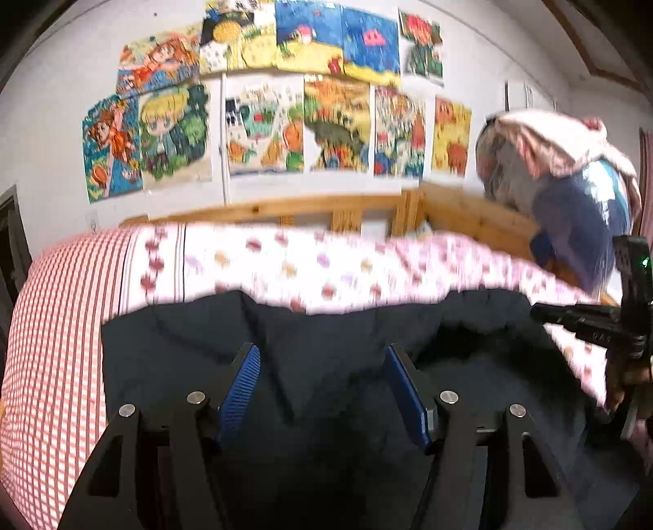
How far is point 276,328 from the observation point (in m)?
0.210

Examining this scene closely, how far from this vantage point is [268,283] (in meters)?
0.286

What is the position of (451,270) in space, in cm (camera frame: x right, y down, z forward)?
(22.1, -2.4, 39.5)

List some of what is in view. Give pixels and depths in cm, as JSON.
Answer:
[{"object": "bed", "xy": [326, 265], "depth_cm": 33.5}]

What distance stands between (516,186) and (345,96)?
0.628 meters

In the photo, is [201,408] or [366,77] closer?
[201,408]

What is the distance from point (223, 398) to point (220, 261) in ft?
0.742

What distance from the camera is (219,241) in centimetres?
28.9

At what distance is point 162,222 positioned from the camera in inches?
26.73

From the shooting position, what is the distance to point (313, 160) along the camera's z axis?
0.795 metres

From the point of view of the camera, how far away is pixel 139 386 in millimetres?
126

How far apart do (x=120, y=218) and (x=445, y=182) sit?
1.345m

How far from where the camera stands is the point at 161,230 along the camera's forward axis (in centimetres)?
26.0

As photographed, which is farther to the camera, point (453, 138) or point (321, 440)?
point (453, 138)

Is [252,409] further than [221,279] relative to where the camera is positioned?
No

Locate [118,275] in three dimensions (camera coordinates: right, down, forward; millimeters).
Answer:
(-213, -8, 200)

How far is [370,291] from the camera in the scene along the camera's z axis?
1.085ft

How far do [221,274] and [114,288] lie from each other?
125 millimetres
